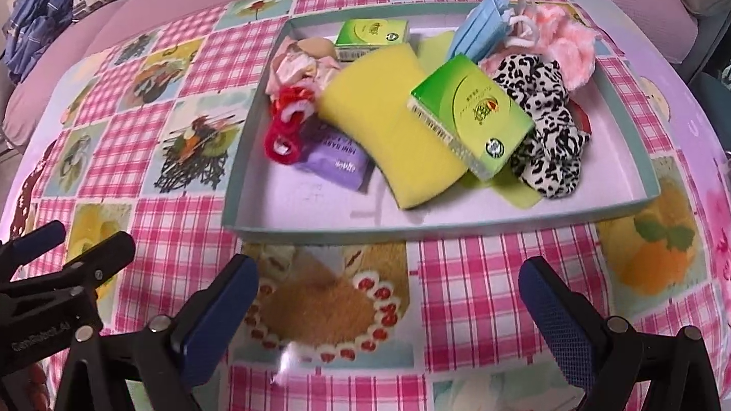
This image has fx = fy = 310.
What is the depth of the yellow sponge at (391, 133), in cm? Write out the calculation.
Physical span ≈ 9.9 cm
Endpoints: (355, 61), (425, 201)
Apparent span = √((425 - 355)² + (201 - 61)²) = 157 px
Distance = focal length × physical span / apparent span = 310 × 9.9 / 157 = 19.5 cm
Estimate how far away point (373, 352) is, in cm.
15.8
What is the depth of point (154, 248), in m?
0.199
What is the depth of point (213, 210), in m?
0.216
